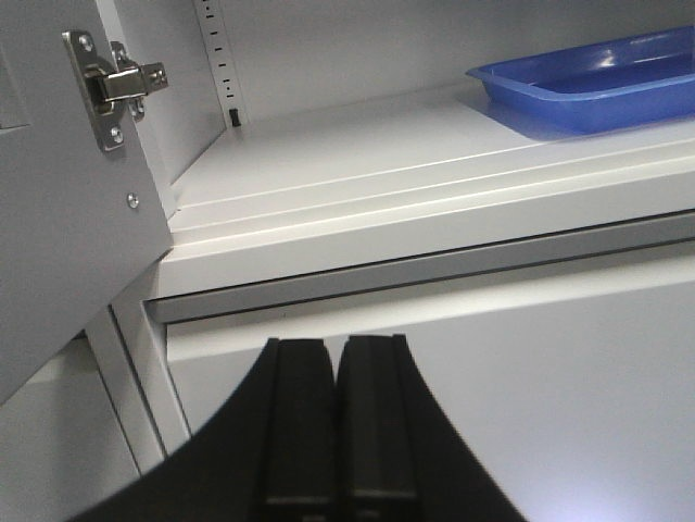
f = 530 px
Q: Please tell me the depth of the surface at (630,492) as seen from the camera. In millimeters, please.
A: I'd estimate 378 mm.
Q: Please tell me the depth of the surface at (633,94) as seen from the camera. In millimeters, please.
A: I'd estimate 345 mm.
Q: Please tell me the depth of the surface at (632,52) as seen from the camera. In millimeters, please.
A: I'd estimate 577 mm.
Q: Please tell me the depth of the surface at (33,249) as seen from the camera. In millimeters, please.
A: I'd estimate 214 mm.
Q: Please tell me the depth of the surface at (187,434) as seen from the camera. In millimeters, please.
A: I'd estimate 363 mm.
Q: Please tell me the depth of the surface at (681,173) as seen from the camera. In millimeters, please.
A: I'd estimate 301 mm.
